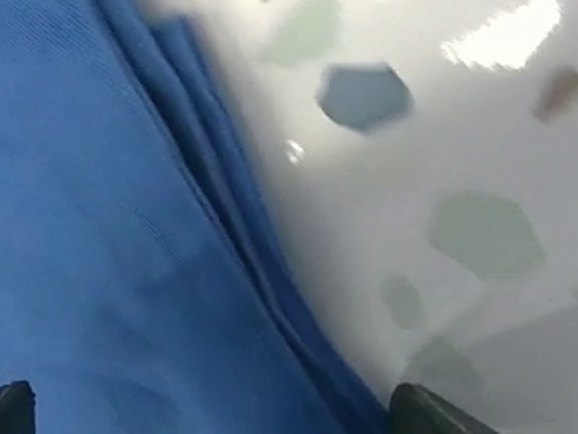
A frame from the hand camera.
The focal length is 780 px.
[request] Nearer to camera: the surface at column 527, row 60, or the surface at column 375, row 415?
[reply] The surface at column 527, row 60
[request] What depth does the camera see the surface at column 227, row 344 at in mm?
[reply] 156 millimeters
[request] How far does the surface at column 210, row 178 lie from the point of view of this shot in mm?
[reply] 147 millimeters
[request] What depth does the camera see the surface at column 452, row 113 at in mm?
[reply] 133 millimeters
